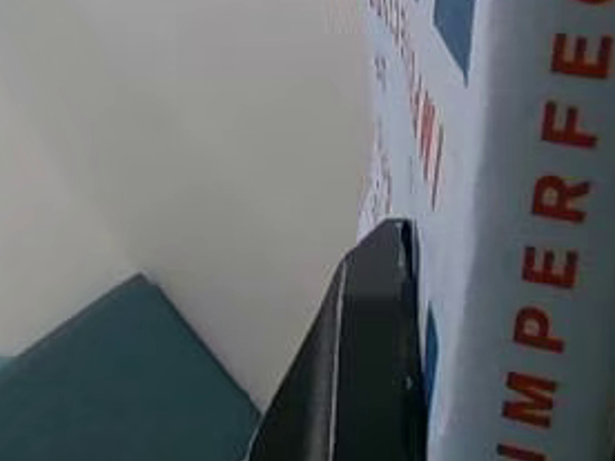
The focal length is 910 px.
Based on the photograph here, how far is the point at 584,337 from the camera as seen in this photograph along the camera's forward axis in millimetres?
61

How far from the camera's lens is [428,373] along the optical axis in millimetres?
73

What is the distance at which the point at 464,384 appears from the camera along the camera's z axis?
0.211ft

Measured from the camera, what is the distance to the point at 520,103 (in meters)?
0.059

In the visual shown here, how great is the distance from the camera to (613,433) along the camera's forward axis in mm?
63

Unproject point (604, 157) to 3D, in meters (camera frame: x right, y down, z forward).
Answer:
(0.020, -0.005, 0.058)

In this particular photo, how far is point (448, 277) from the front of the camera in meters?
0.065

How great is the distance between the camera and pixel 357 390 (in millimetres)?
76

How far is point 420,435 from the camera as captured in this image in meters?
0.075

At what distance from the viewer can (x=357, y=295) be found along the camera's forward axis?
0.274ft
